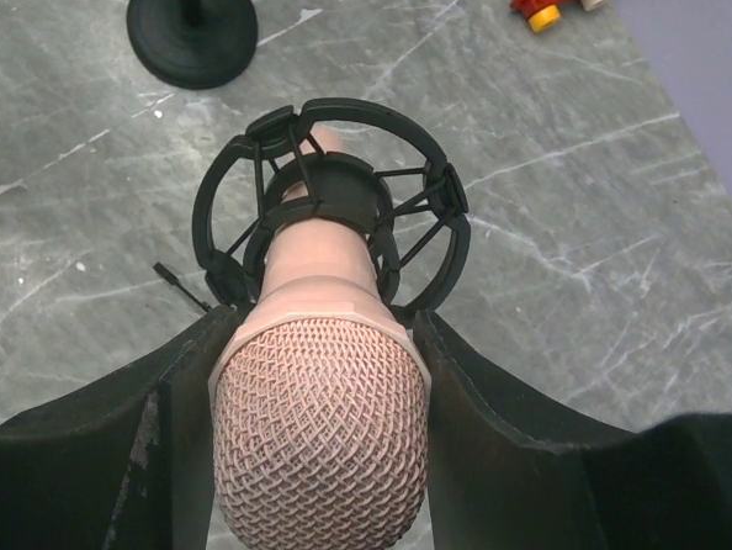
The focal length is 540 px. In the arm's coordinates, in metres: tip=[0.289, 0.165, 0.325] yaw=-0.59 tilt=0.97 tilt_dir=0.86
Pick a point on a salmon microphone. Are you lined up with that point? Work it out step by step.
Salmon microphone: pixel (319, 365)
Spot straight below the gripper: (325, 318)
Offset right in the picture ≈ -0.008 m
Offset up in the picture ≈ -0.008 m
Picture right, in the arm's axes = (cos(yaw), sin(yaw)) = (cos(-0.59), sin(-0.59)) = (0.831, -0.556)
Picture up, in the arm's axes = (-sin(yaw), cos(yaw)) = (0.556, 0.831)
Move = offset right × picture right + offset up × picture up = -0.008 × (0.831, -0.556) + (-0.008) × (0.556, 0.831) = (-0.011, -0.002) m
Target = tip + move = (0.289, 0.165) + (-0.011, -0.002) = (0.278, 0.163) m
Distance to move = √((-0.011)² + (-0.002)²) = 0.011 m
Lined up (within 0.02 m)? 0.011 < 0.02, so yes
